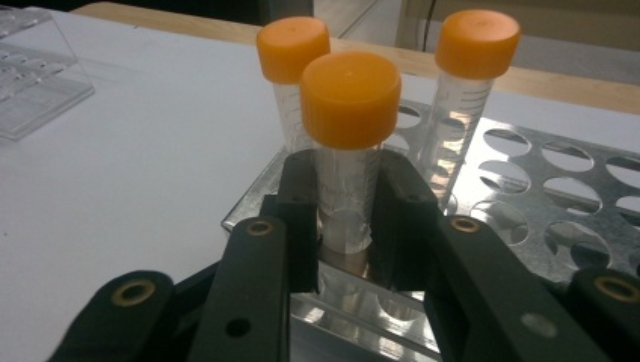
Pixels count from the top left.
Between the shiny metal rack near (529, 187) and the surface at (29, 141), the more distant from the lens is the surface at (29, 141).
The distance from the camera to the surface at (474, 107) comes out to 0.106 meters.
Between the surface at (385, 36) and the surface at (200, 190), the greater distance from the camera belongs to the surface at (385, 36).
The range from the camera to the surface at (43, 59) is 0.288 meters.
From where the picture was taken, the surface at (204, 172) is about 0.235 meters away.
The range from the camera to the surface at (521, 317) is 0.049 meters.
